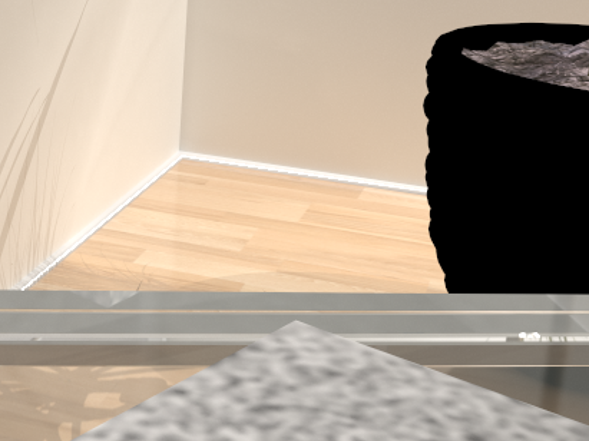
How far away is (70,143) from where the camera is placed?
1.54 meters

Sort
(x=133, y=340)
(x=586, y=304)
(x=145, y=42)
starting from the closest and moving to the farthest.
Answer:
(x=133, y=340)
(x=586, y=304)
(x=145, y=42)

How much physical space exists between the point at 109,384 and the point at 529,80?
0.81 metres

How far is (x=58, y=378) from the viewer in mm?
404

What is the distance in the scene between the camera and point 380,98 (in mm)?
1896

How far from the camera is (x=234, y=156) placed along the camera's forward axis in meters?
1.98

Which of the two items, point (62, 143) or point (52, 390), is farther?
point (62, 143)

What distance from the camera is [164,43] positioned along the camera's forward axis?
1.84 m

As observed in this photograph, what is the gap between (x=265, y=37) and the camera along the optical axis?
1906 millimetres

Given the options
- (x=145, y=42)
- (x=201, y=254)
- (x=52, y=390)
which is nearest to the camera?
(x=52, y=390)

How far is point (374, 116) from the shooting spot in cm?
191

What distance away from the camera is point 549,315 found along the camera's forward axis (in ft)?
1.61

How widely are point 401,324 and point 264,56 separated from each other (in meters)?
1.48

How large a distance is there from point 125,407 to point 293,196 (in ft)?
4.83

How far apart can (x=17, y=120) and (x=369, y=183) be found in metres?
0.70

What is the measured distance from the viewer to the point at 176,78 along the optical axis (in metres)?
1.93

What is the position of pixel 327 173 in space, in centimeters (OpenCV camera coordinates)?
(5, -7, 195)

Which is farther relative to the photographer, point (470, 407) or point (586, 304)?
point (586, 304)

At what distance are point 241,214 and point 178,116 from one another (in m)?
0.27

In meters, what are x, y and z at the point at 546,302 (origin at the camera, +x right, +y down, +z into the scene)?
(0.10, 0.03, 0.50)

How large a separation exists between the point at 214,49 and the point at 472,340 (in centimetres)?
151

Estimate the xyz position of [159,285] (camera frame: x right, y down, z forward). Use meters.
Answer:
(-0.16, 0.08, 1.50)

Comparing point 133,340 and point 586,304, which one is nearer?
point 133,340
